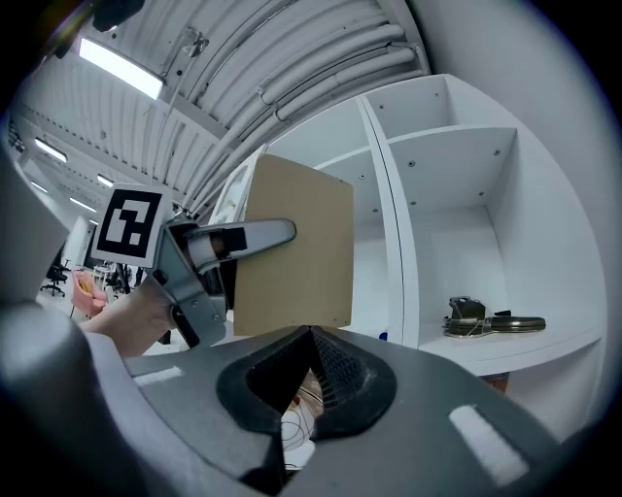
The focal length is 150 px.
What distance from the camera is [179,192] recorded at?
229.5cm

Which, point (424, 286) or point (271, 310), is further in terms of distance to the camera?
point (424, 286)

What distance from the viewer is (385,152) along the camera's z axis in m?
0.201

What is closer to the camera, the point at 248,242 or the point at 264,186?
the point at 248,242

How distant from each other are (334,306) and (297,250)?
0.301 feet

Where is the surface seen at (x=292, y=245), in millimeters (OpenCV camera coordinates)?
(-21, -5, 168)

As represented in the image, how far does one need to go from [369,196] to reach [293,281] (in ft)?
0.940

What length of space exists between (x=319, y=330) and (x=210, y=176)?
2.306m

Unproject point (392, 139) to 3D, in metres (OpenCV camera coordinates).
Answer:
(0.141, -0.192, 0.201)

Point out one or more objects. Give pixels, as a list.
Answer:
- white shelf [457,147]

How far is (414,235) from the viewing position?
34.9 cm

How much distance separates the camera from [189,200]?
200.3cm

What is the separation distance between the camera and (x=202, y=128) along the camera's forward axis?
103.2cm

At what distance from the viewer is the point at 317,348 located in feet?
0.307

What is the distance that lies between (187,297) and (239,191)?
450mm

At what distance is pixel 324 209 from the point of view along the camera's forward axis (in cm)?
19.7

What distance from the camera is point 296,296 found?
0.167 meters

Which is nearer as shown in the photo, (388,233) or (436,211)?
(388,233)
